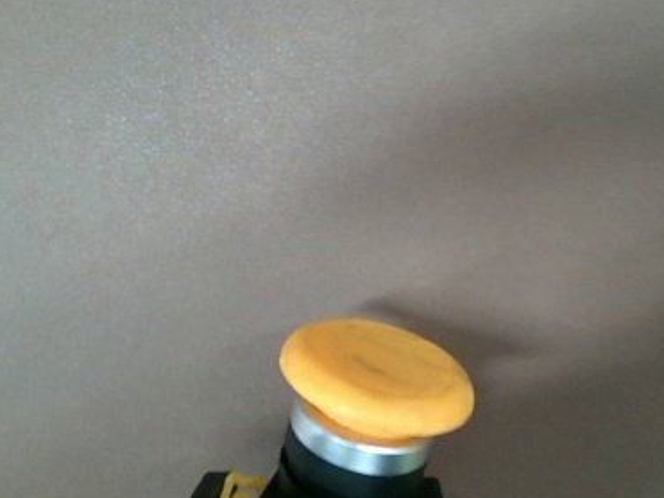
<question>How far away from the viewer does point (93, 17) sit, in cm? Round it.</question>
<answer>roughly 17 cm</answer>
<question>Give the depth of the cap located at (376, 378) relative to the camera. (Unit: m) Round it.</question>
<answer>roughly 0.13 m</answer>
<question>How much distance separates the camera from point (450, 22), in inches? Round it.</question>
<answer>roughly 6 in</answer>
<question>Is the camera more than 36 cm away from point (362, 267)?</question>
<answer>no</answer>
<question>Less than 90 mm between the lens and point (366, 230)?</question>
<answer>no</answer>
